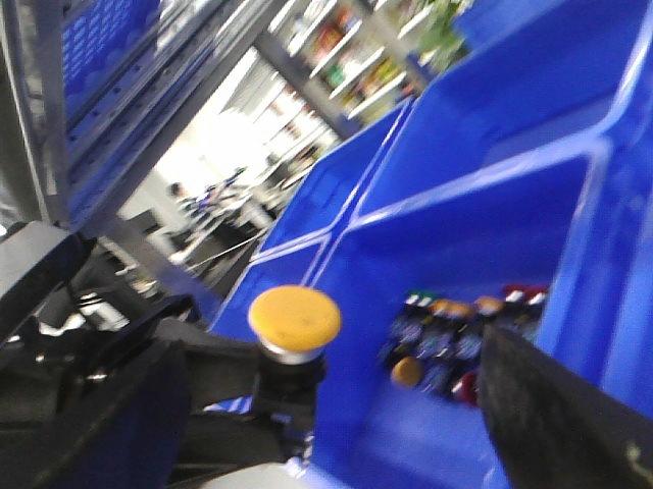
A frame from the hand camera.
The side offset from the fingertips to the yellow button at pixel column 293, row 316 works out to 0.6 in left.
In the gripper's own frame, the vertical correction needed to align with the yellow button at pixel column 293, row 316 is 1.3 in down.
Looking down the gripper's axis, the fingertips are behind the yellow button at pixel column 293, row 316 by 3.2 in.
